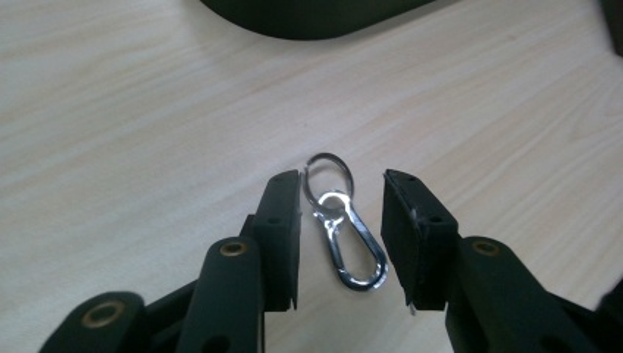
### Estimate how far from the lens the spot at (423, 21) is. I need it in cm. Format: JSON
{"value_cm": 21.5}

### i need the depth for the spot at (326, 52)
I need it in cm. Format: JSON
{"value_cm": 19.0}

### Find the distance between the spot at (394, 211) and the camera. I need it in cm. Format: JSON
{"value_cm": 9.3}

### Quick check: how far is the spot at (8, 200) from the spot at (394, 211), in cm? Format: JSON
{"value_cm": 15.5}

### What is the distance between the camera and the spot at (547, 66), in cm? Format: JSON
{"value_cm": 22.3}

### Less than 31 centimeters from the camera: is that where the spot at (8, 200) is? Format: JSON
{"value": true}

